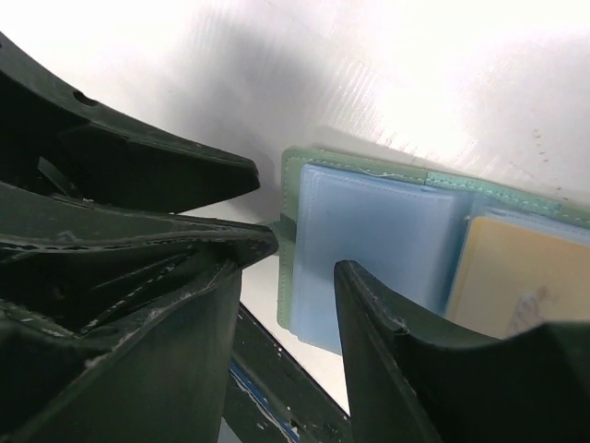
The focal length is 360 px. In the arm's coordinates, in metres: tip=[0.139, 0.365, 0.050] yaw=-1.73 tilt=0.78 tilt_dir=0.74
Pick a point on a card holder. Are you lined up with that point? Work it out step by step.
Card holder: at (402, 230)
Going straight down, the gripper lands at: (314, 246)
Gap right in the picture ≈ 0.035 m
Gap up in the picture ≈ 0.015 m
Picture right, in the arm's axes = (cos(yaw), sin(yaw)) = (cos(-1.73), sin(-1.73)) = (-0.159, -0.987)
Picture up, in the arm's axes = (-sin(yaw), cos(yaw)) = (0.987, -0.159)
Move = gap right · picture right + gap up · picture up = 0.035 · (-0.159, -0.987) + 0.015 · (0.987, -0.159) = (0.009, -0.037) m
Target = tip + move = (0.139, 0.365) + (0.009, -0.037) = (0.148, 0.328) m
Distance to move = √(0.009² + (-0.037)²) = 0.038 m
Lined up (within 0.02 m)? 0.038 ≥ 0.02, so no
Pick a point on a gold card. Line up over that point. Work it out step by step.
Gold card: at (521, 277)
Going straight down, the gripper lands at: (314, 246)
Gap right in the picture ≈ 0.078 m
Gap up in the picture ≈ 0.010 m, after correcting for the viewing angle (in raw pixels, the point is below the landing spot)
Picture right, in the arm's axes = (cos(yaw), sin(yaw)) = (cos(-1.73), sin(-1.73)) = (-0.159, -0.987)
Picture up, in the arm's axes = (-sin(yaw), cos(yaw)) = (0.987, -0.159)
Move = gap right · picture right + gap up · picture up = 0.078 · (-0.159, -0.987) + 0.010 · (0.987, -0.159) = (-0.003, -0.079) m
Target = tip + move = (0.139, 0.365) + (-0.003, -0.079) = (0.136, 0.286) m
Distance to move = √((-0.003)² + (-0.079)²) = 0.079 m
Lined up to begin with (within 0.02 m)? 0.079 ≥ 0.02, so no
